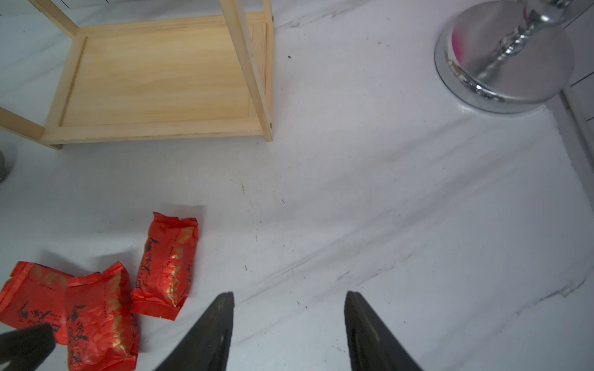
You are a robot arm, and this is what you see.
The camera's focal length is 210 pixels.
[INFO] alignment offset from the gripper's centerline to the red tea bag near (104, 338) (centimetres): left: 18, down: 12
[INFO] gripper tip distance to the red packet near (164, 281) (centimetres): 17
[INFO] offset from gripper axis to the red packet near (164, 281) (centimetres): left: 13, down: 8
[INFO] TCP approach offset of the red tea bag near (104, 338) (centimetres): 5
